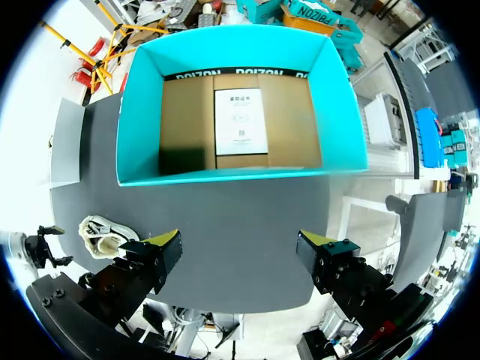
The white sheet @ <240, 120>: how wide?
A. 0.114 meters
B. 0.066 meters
A
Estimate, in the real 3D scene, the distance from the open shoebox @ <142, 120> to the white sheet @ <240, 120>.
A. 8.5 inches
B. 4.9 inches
A
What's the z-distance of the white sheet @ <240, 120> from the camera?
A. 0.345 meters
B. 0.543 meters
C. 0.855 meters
A
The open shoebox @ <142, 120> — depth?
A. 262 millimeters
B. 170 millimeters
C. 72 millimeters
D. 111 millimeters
A
